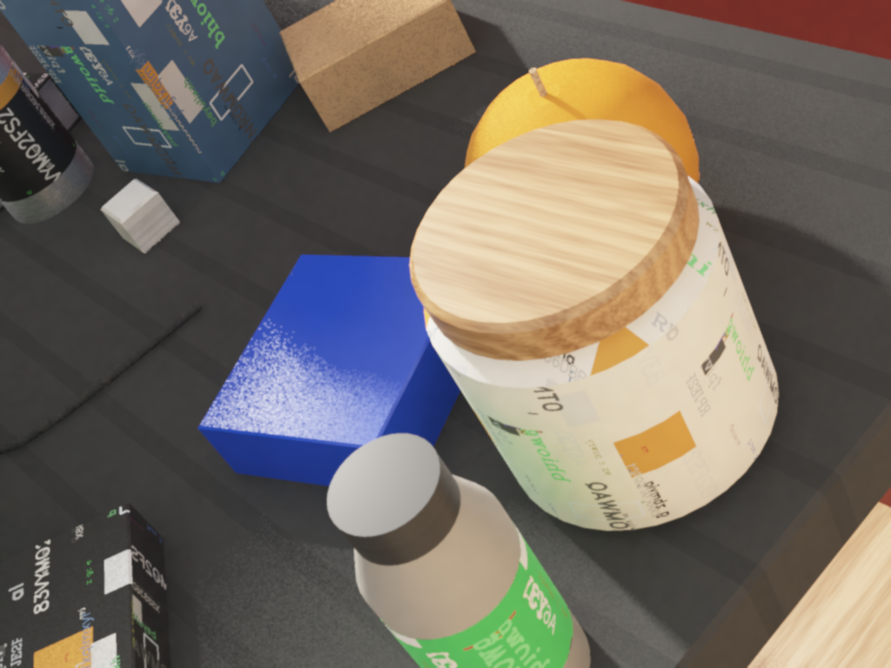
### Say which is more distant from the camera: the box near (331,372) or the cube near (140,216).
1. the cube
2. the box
1.

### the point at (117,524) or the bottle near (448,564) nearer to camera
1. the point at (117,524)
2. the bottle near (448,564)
2.

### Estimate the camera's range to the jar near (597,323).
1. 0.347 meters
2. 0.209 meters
1.

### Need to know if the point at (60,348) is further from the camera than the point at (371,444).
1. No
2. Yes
2.

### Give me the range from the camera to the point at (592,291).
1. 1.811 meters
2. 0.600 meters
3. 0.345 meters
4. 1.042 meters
3.

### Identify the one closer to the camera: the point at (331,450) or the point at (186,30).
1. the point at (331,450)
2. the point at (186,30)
1.

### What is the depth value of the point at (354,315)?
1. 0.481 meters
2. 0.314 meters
1.

